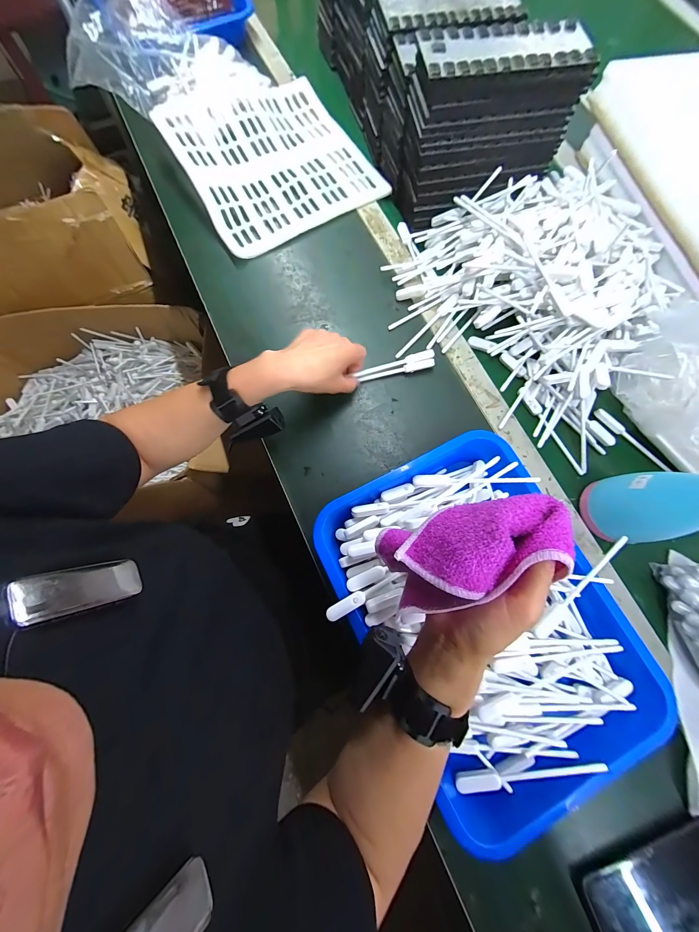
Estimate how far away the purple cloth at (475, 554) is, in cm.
25.4
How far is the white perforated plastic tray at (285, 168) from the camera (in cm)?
53.6
